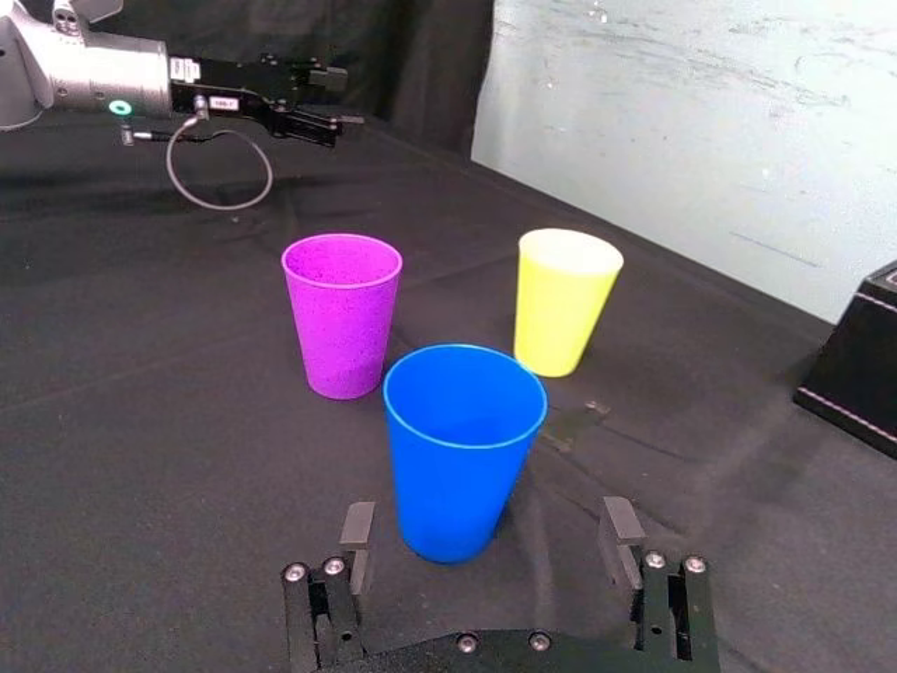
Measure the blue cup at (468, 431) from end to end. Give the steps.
Actual span ≈ 8.9 cm
Opposite edges: (459, 345), (482, 547)
Span in pixels = √((482 - 459)² + (547 - 345)²) = 203 px
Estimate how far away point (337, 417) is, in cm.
31.4
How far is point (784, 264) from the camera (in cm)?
72.7
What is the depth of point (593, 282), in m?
0.315
